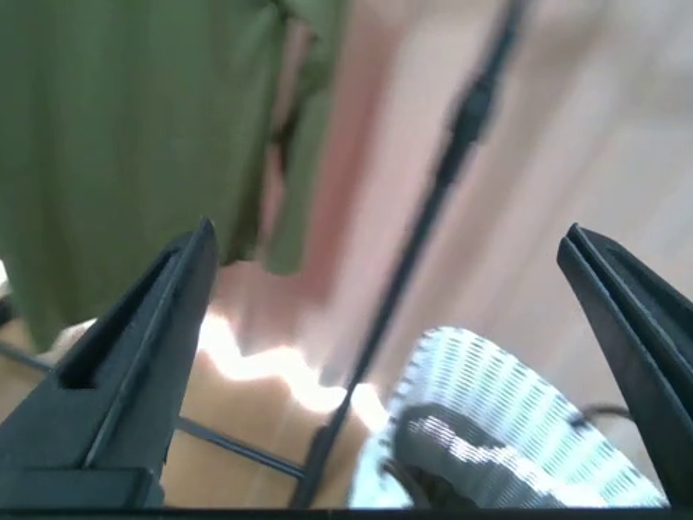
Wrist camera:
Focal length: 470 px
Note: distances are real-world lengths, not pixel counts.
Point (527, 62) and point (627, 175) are 216mm apart.
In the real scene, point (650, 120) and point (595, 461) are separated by 438mm, point to point.
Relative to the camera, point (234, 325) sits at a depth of 956mm.
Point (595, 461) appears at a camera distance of 581mm.
